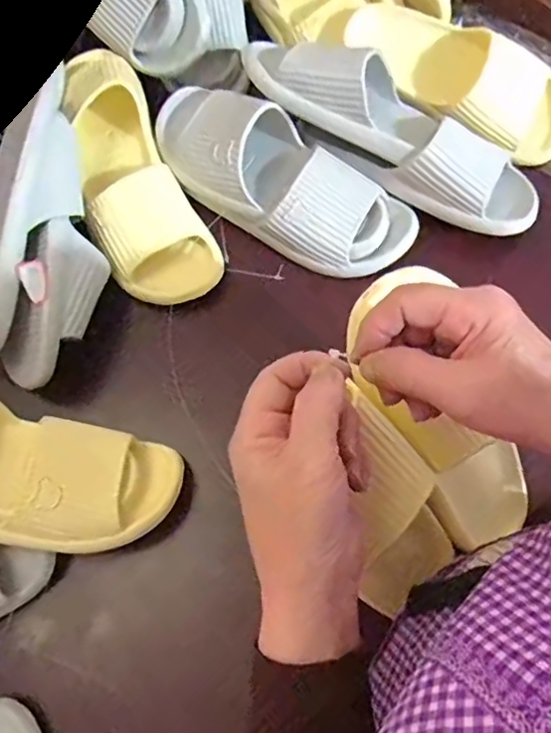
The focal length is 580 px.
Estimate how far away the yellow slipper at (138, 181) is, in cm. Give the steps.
Edges: (72, 58), (189, 301)
Physical span parallel to the image plane ≈ 27.6 cm
Span in the image = √((189 − 72)² + (301 − 58)²) = 270 px
Depth = focal length × physical span / span in the image = 580 × 27.6 / 270 = 59.3 cm
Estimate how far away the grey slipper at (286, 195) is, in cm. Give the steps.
Edges: (167, 98), (386, 269)
Physical span parallel to the image plane ≈ 27.5 cm
Span in the image = √((386 − 167)² + (269 − 98)²) = 278 px
Depth = focal length × physical span / span in the image = 580 × 27.5 / 278 = 57.4 cm
